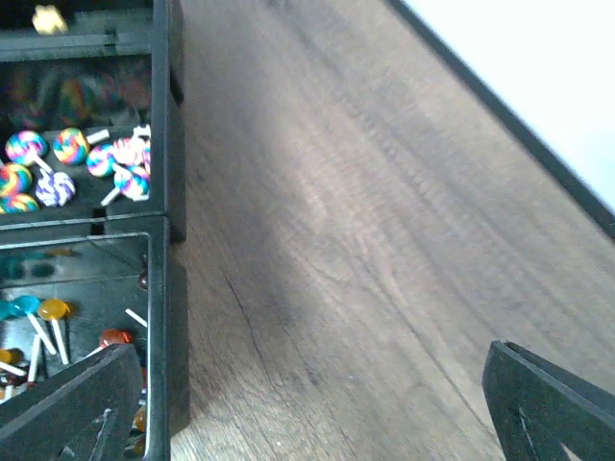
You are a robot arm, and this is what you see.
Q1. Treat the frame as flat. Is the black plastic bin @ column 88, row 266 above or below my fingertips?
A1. Above.

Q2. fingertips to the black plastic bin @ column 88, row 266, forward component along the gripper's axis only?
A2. 12.5 cm.

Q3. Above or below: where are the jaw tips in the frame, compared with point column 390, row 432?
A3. Above.

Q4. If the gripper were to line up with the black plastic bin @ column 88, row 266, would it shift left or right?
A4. Left.

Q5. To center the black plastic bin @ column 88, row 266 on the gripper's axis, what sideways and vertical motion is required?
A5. Left 13.7 cm, then down 4.6 cm.

